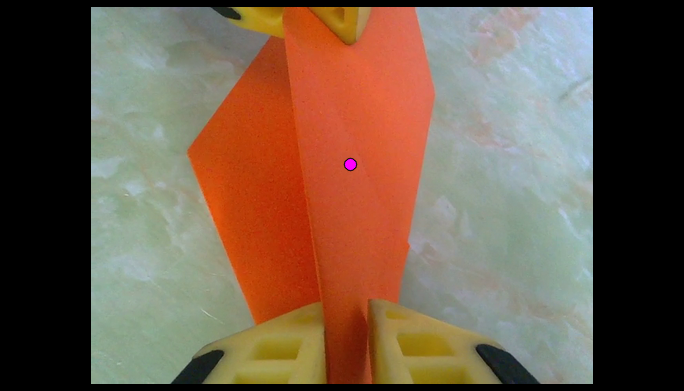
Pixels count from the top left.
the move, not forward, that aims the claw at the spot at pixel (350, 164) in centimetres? 0 centimetres right / 4 centimetres up
